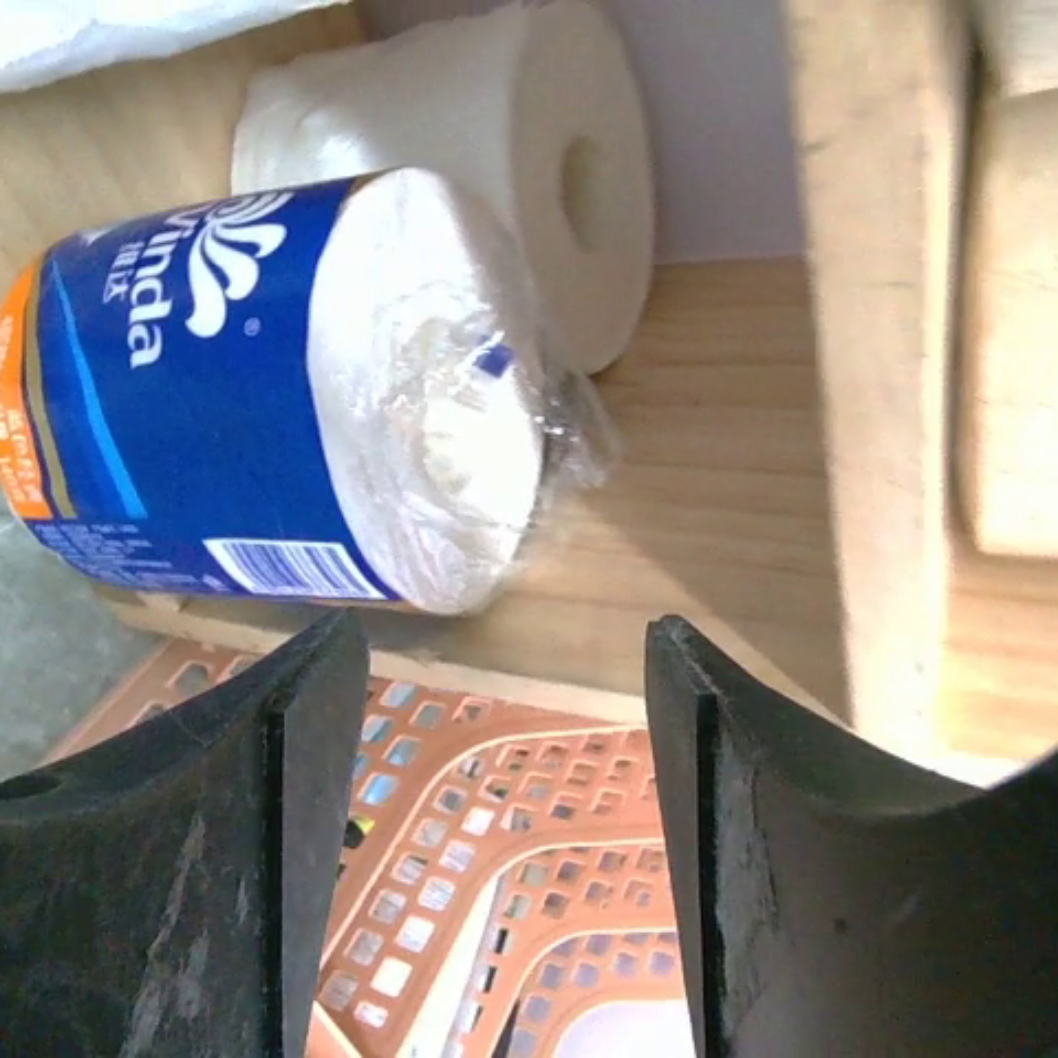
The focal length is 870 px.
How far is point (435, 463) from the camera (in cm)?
19.2
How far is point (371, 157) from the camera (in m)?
0.244
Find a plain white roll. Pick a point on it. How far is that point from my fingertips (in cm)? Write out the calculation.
Where the fingertips would meet: pixel (523, 621), depth ≈ 14.9 cm
Plain white roll: pixel (516, 100), depth ≈ 23.9 cm
Ahead = object depth - fingertip depth = 23.9 - 14.9 = 9.0 cm
Right of the fingertips ≈ -0.4 cm
Down from the fingertips ≈ -13.4 cm
Distance = √(ahead² + right² + down²) = √(9.0² + (-0.4)² + (-13.4)²) = 16.1 cm
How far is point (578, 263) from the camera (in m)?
0.278
